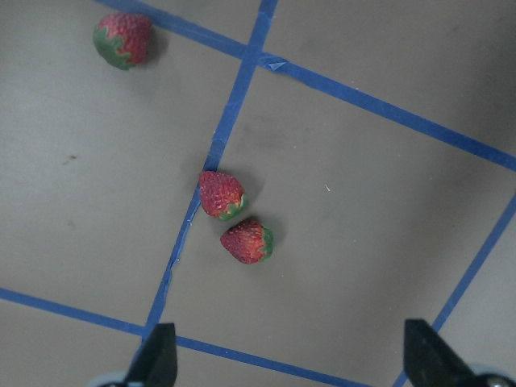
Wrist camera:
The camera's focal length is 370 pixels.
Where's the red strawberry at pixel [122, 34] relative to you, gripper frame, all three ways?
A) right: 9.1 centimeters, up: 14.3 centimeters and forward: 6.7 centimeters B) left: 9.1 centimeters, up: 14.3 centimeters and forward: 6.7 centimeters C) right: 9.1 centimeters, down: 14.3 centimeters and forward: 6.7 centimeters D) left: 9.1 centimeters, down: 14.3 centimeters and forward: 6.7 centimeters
B) left: 9.1 centimeters, up: 14.3 centimeters and forward: 6.7 centimeters
